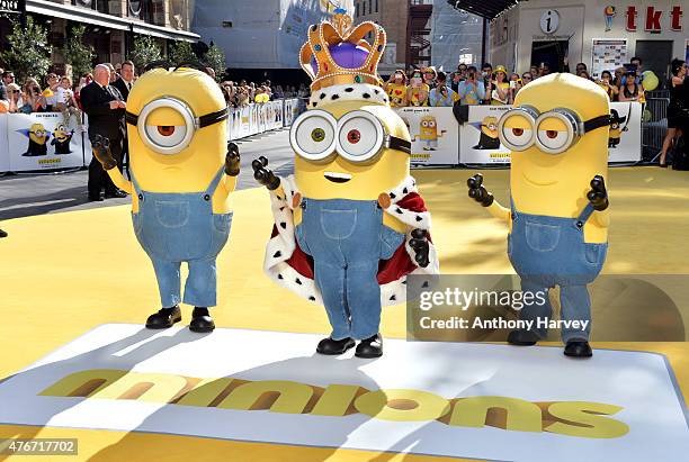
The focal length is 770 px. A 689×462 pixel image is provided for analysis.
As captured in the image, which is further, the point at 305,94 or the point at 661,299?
the point at 305,94

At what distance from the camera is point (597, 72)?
24000mm

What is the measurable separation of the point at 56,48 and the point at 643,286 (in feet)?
74.6

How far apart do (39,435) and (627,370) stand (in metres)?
3.14

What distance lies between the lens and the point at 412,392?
4.07 m

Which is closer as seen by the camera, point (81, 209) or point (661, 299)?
point (661, 299)

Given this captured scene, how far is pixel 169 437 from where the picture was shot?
3559 mm

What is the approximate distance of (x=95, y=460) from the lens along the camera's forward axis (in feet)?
11.0

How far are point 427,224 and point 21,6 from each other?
64.4 ft

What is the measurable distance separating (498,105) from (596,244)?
10.6 meters

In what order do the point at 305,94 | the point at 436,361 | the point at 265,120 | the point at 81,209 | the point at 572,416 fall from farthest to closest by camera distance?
the point at 305,94
the point at 265,120
the point at 81,209
the point at 436,361
the point at 572,416

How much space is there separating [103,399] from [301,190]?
1561mm

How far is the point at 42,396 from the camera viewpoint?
4004mm

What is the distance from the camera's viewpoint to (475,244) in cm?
789

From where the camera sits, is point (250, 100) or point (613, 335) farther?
point (250, 100)

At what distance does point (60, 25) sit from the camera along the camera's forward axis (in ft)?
83.4

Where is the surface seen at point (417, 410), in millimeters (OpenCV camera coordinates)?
(365, 905, 3846)

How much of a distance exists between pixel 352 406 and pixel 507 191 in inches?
313

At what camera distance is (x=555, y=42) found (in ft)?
79.1

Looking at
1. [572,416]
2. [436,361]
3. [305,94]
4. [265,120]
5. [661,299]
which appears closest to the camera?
[572,416]

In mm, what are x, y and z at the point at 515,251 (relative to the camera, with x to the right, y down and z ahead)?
(1042, 124, 4676)

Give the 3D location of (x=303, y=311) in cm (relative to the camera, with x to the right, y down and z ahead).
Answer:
(-30, 60, 566)

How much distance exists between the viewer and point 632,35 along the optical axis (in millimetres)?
23984
